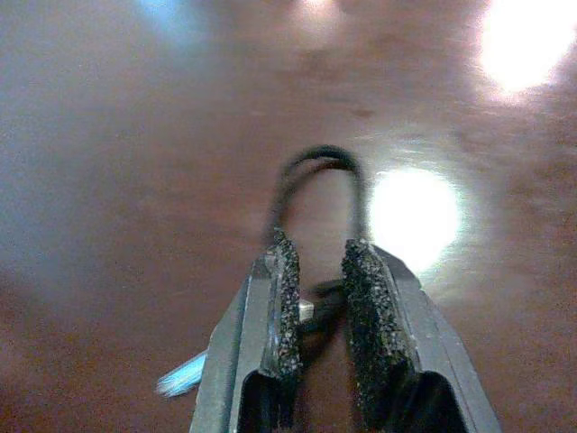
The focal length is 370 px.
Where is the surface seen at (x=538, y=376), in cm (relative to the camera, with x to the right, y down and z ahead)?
(6.5, 4.2, 9.5)

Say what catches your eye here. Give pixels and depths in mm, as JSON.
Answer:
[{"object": "keys", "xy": [311, 194], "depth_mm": 135}]

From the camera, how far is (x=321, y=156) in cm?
14.4

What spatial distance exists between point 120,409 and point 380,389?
7.7cm

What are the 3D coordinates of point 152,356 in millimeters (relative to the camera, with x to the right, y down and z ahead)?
(-42, 43, 111)

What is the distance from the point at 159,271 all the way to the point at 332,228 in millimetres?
63

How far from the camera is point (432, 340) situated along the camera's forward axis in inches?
2.70

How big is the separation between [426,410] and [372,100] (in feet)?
0.411

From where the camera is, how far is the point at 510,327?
0.335ft

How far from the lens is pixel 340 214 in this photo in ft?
0.421

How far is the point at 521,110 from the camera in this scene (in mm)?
144

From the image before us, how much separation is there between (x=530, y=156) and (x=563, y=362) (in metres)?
0.071

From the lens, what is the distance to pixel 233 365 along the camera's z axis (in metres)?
0.065

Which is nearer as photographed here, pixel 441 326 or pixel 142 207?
pixel 441 326

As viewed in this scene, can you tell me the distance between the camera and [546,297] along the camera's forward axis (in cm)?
10.5

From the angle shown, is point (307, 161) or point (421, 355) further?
point (307, 161)

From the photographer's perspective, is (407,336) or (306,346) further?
(306,346)

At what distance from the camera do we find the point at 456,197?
0.414 feet
